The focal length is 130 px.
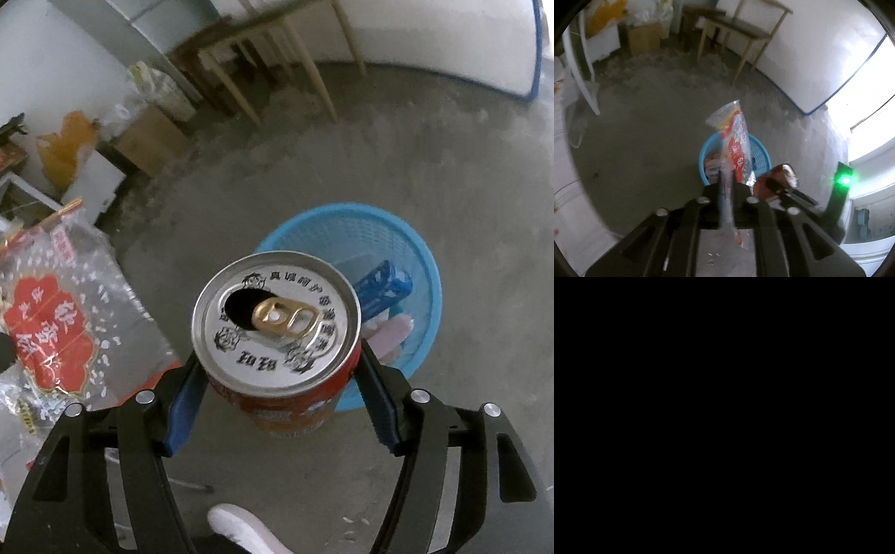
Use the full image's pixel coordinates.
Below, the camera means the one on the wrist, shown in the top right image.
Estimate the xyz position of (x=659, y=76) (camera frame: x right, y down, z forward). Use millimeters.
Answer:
(-449, -463, 739)

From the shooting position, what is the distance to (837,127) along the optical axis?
1.300 meters

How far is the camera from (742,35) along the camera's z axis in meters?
0.557

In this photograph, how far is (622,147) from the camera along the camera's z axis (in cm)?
50.7

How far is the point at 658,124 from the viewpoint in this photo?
2.021 feet

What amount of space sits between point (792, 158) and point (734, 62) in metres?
0.953

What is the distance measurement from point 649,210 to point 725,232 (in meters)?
0.355

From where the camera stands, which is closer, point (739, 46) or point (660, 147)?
point (660, 147)

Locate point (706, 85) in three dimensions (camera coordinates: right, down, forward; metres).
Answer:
(-0.124, -0.399, 0.821)

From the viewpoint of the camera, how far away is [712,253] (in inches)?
17.73

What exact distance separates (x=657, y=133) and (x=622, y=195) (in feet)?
1.179

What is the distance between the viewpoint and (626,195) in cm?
43.6

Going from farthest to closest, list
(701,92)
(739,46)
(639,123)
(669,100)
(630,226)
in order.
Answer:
(739,46) > (701,92) > (669,100) > (639,123) > (630,226)

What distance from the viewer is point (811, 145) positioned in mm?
923

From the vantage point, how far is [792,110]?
1.010 metres

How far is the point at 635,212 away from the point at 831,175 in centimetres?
146.8

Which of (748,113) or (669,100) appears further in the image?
(748,113)
